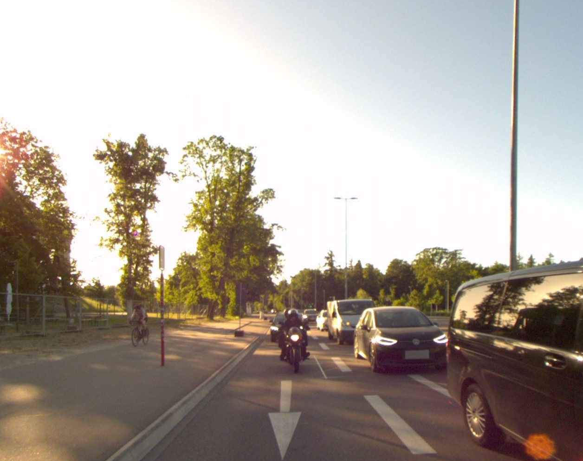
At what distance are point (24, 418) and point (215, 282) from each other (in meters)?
45.5

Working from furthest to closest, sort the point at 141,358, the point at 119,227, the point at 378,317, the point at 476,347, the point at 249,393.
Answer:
the point at 119,227 → the point at 141,358 → the point at 378,317 → the point at 249,393 → the point at 476,347

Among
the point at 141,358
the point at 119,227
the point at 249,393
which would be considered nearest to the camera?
the point at 249,393

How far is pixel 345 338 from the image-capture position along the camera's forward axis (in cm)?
1695

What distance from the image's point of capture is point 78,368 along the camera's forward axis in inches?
412

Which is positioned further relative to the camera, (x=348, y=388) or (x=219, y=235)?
(x=219, y=235)

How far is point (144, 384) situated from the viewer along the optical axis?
27.4 feet

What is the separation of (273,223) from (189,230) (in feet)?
52.6

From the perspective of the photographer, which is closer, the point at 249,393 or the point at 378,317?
the point at 249,393

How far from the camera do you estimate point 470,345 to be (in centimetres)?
453

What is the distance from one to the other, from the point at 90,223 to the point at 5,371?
36.8 metres

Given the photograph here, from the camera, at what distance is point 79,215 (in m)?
43.2

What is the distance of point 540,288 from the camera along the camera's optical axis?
3.50 m

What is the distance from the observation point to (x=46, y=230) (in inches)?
1562

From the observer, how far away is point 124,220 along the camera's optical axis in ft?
142

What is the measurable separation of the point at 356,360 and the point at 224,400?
5.75 meters

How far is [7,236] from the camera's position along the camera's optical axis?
40.2 m

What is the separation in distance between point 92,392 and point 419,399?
19.8 ft

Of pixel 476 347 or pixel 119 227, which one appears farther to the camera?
pixel 119 227

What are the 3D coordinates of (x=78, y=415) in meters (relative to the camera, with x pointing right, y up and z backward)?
(-3.14, -2.69, -5.79)

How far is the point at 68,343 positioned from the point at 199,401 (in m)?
12.6

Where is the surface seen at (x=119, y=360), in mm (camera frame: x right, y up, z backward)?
(-5227, -3911, -12311)

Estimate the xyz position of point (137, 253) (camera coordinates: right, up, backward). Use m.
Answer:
(-15.05, -2.32, -41.38)
